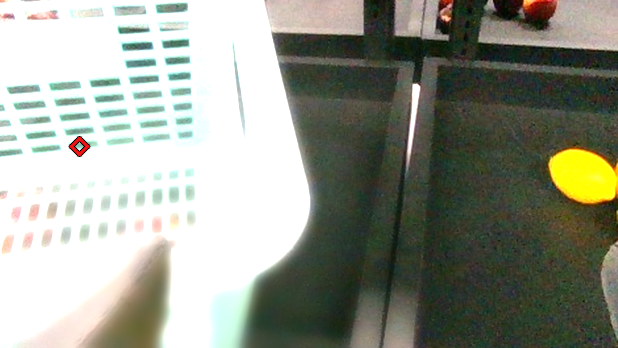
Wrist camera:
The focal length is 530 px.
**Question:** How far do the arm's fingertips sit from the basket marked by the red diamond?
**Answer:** 43.4 centimetres

